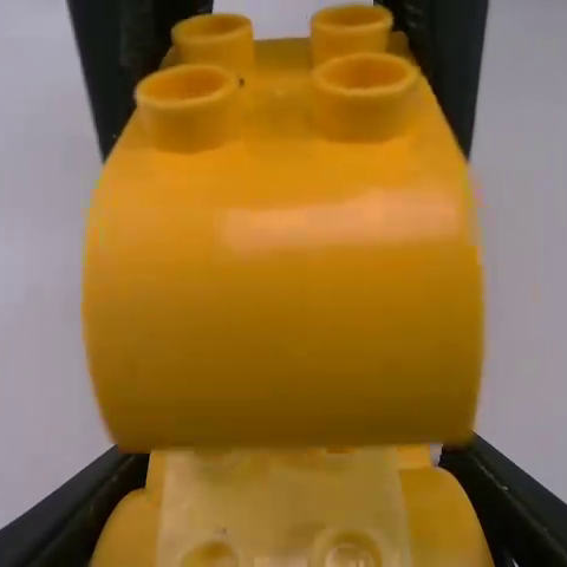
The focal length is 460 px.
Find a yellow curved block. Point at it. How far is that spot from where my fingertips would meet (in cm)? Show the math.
Where the fingertips would meet: pixel (300, 455), depth ≈ 9.5 cm
Yellow curved block: pixel (284, 277), depth ≈ 4.6 cm
Forward = object depth - fingertip depth = 4.6 - 9.5 = -4.9 cm
Right of the fingertips ≈ -0.2 cm
Down from the fingertips ≈ -3.6 cm
Distance = √(forward² + right² + down²) = √((-4.9)² + (-0.2)² + (-3.6)²) = 6.1 cm
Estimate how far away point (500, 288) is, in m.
0.128
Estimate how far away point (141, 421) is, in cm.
4.8
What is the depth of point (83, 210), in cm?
16.3
